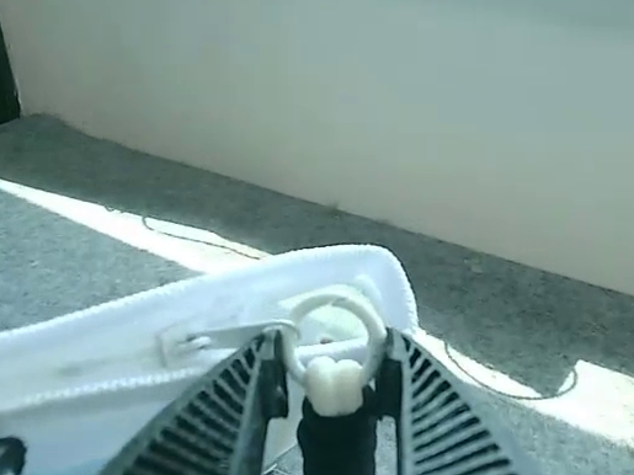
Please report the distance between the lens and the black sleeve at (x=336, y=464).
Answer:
roughly 0.125 m
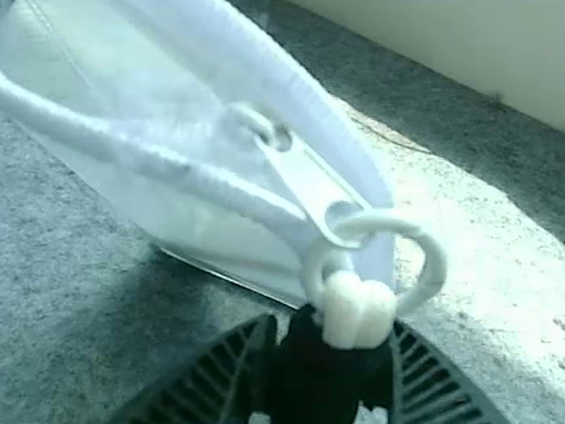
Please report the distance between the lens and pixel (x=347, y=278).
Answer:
roughly 0.109 m
